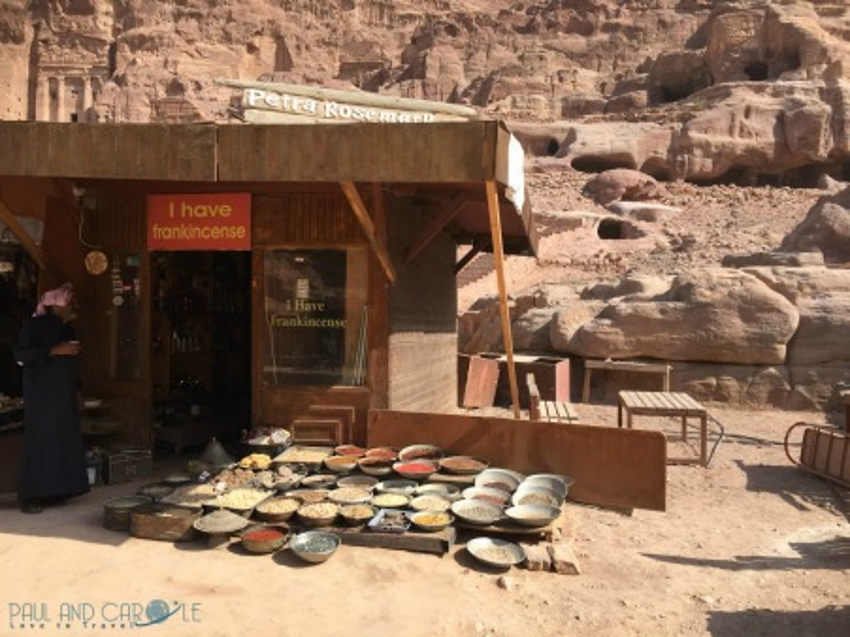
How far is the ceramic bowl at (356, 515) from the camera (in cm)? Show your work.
Opposite edges: (339, 516), (374, 511)
Real size ≈ 25.7 cm
Size in pixels = sqrt((374 - 339)^2 + (516 - 511)^2) = 35 px
Focal length ≈ 680 px
Distance from the camera = focal length * real size / size in pixels = 680 * 25.7 / 35 = 499.3 cm
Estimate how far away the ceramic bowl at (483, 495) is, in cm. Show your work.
Opposite edges: (464, 489), (509, 500)
Real size ≈ 36.2 cm
Size in pixels = sqrt((509 - 464)^2 + (500 - 489)^2) = 46 px
Distance from the camera = focal length * real size / size in pixels = 680 * 36.2 / 46 = 535.1 cm
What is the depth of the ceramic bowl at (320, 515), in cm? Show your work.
Opposite edges: (296, 515), (339, 511)
Real size ≈ 31.1 cm
Size in pixels = sqrt((339 - 296)^2 + (515 - 511)^2) = 43 px
Distance from the camera = focal length * real size / size in pixels = 680 * 31.1 / 43 = 491.8 cm
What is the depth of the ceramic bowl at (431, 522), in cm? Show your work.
Opposite edges: (409, 521), (453, 521)
Real size ≈ 30.5 cm
Size in pixels = 453 - 409 = 44 px
Distance from the camera = focal length * real size / size in pixels = 680 * 30.5 / 44 = 471.4 cm
